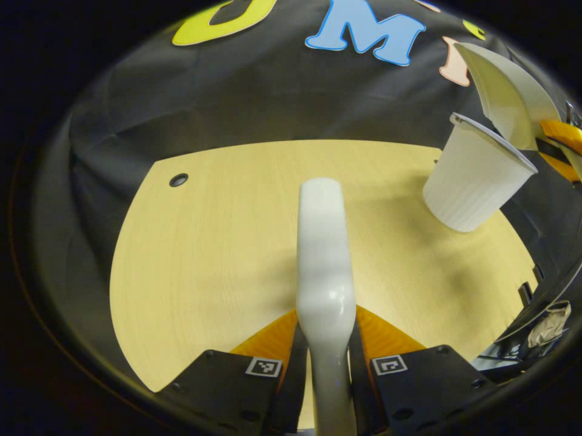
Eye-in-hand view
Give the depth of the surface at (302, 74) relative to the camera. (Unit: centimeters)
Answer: Estimated at 36.7 cm.
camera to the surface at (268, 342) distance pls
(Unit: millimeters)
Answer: Somewhere near 90 mm.
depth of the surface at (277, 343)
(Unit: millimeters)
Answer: That's 89 mm.
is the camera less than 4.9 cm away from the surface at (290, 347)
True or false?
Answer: false
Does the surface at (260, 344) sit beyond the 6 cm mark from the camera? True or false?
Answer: true
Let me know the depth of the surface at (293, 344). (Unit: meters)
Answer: About 0.087 m from the camera.
